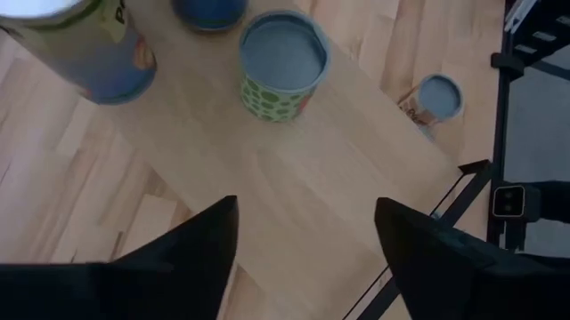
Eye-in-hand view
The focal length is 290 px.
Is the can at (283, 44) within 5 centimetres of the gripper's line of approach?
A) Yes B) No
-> B) No
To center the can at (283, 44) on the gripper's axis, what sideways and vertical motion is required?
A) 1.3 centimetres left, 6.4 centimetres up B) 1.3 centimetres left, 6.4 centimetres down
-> A) 1.3 centimetres left, 6.4 centimetres up
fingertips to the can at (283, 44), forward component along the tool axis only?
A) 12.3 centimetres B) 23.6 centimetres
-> A) 12.3 centimetres
